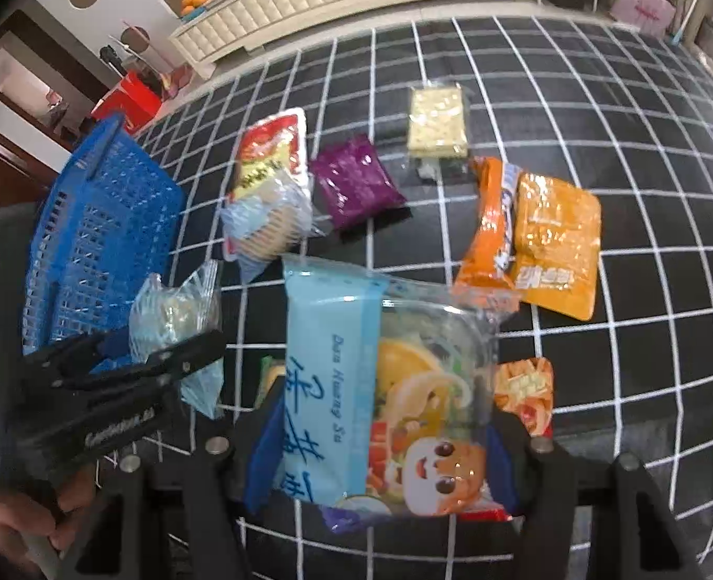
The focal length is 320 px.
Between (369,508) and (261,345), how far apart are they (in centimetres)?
15.9

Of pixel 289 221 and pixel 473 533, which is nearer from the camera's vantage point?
pixel 473 533

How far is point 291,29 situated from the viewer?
3.767ft

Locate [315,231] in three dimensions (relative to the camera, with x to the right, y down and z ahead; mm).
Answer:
(-31, -43, 232)

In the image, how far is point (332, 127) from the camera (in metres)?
0.27

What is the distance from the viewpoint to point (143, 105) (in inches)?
55.00

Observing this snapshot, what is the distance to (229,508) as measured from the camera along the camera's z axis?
0.06 m

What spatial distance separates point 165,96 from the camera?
151.0 centimetres

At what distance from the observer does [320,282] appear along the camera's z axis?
0.331 feet

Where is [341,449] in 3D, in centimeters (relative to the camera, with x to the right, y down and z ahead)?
(-0.5, 4.8, 8.8)

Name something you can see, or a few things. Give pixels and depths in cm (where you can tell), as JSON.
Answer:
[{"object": "small red-orange packet", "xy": [527, 394], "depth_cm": 14.5}, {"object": "purple packet", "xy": [354, 186], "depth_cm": 22.6}, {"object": "red-and-yellow bag", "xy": [273, 152], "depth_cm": 26.1}, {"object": "pale cracker packet", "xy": [438, 121], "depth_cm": 21.0}, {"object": "light-blue cartoon snack bag", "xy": [383, 399], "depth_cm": 9.0}, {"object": "basket", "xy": [95, 236]}]

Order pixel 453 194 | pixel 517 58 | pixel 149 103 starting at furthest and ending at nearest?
pixel 149 103
pixel 517 58
pixel 453 194

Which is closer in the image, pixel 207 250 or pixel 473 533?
pixel 473 533

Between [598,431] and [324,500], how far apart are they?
15.7 centimetres

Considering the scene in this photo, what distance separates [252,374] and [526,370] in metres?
0.18

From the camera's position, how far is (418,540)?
0.15 metres

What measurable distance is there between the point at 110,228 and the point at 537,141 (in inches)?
13.82

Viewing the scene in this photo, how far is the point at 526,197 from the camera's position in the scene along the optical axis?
17.8 centimetres
